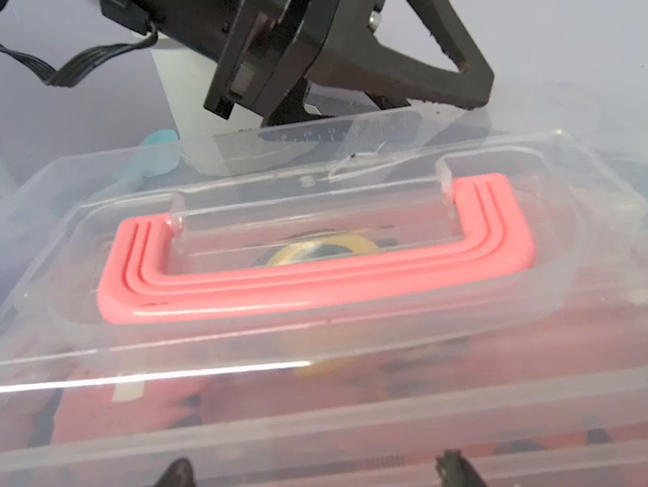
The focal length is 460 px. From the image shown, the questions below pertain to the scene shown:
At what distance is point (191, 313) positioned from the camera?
132mm

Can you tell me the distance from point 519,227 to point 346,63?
76mm

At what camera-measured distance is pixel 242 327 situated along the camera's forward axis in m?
0.130

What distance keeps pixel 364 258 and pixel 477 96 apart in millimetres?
84

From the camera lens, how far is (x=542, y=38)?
0.457 m

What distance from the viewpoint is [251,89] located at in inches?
6.79

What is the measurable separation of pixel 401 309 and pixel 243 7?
4.08 inches

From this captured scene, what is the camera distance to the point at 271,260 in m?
0.157

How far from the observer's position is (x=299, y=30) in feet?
0.504

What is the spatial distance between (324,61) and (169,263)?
83 millimetres

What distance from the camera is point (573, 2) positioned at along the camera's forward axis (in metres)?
0.422

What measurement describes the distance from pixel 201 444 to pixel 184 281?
4.4cm

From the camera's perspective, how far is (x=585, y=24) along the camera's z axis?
424 millimetres

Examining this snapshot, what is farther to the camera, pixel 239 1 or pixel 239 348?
pixel 239 1

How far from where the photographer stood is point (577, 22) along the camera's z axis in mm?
428

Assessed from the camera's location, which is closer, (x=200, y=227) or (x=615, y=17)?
(x=200, y=227)

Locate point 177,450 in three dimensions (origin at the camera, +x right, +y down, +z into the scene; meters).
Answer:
(-0.038, 0.049, 0.119)

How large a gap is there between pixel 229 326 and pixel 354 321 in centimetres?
3.5

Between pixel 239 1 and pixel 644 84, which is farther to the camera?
pixel 644 84

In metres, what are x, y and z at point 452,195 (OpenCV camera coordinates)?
(0.045, -0.016, 0.165)

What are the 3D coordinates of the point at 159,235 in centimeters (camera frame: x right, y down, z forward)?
(-5.7, -0.3, 15.8)

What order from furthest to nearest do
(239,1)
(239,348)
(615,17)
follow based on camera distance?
(615,17) > (239,1) > (239,348)

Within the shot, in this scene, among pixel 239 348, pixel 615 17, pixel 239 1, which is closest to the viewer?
pixel 239 348
